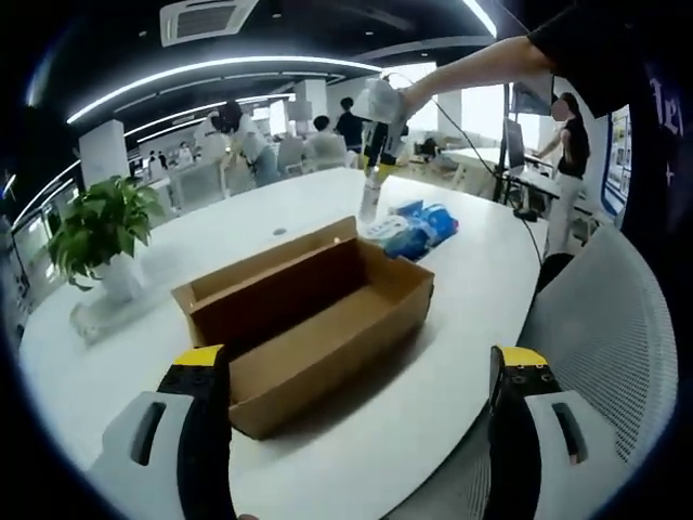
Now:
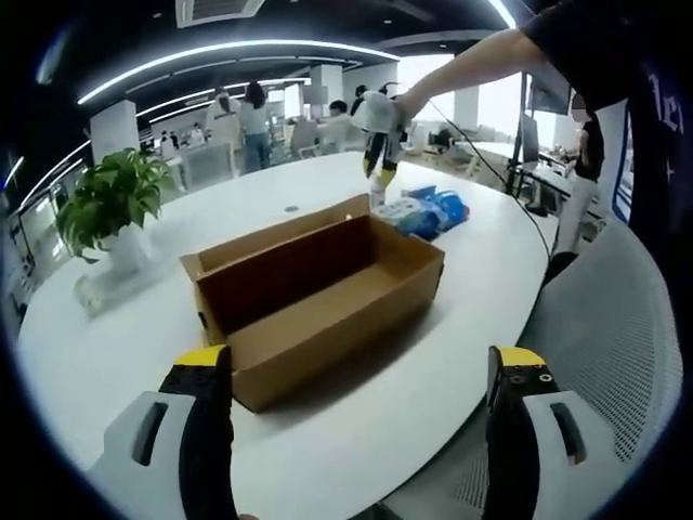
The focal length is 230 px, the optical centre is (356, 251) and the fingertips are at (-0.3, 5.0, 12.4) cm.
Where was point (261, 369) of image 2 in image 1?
[259, 400]
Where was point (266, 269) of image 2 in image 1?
[258, 299]
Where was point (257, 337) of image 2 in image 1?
[251, 368]
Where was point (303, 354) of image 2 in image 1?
[300, 385]
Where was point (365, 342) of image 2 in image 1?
[360, 367]
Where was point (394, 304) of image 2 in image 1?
[386, 329]
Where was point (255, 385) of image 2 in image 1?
[254, 413]
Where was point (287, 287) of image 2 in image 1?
[279, 315]
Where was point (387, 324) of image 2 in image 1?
[380, 348]
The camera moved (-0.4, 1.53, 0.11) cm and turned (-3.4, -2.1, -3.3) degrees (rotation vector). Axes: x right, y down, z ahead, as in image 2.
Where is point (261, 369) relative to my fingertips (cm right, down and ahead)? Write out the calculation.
Same point in image 1: (259, 400)
Lens distortion: too large to triangulate
Estimated depth ≈ 16.3 cm
Right of the camera ≈ -8.0 cm
Down from the camera ≈ 10.0 cm
Offset = (right, down, depth) − fingertips = (-8.0, 10.0, 16.3) − (-0.3, 5.0, 12.4) = (-7.7, 5.0, 3.9) cm
Would the fingertips close on that exact spot? no
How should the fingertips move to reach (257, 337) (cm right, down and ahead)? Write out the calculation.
Same point in image 1: (251, 368)
Lens distortion: too large to triangulate
Estimated depth ≈ 27.5 cm
Right of the camera ≈ -13.4 cm
Down from the camera ≈ 11.7 cm
Offset = (right, down, depth) − fingertips = (-13.4, 11.7, 27.5) − (-0.3, 5.0, 12.4) = (-13.1, 6.7, 15.1) cm
Would the fingertips close on that exact spot? no
